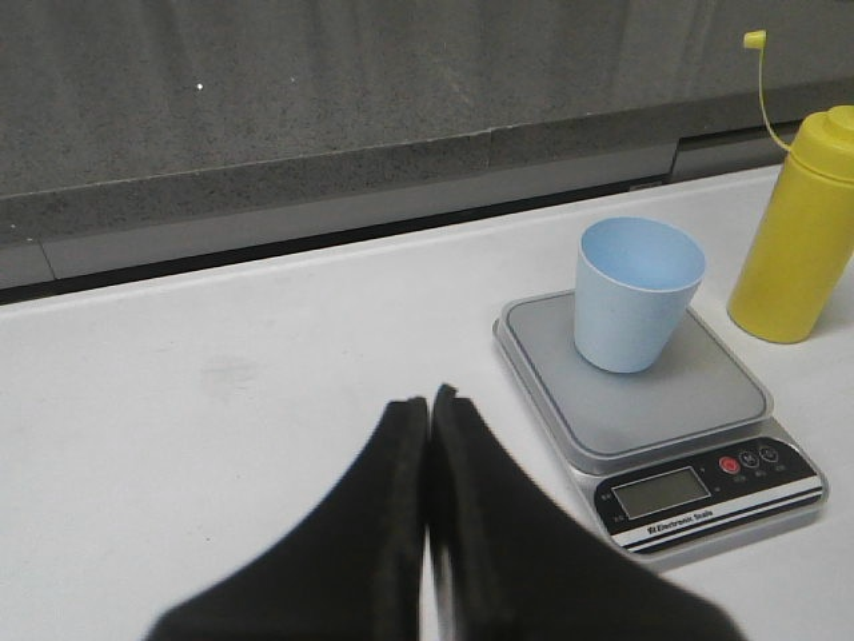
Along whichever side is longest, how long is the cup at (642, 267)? 0.099 meters.
